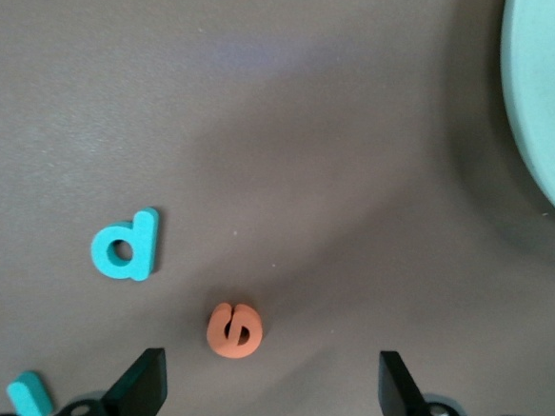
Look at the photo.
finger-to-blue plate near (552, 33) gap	18.4 centimetres
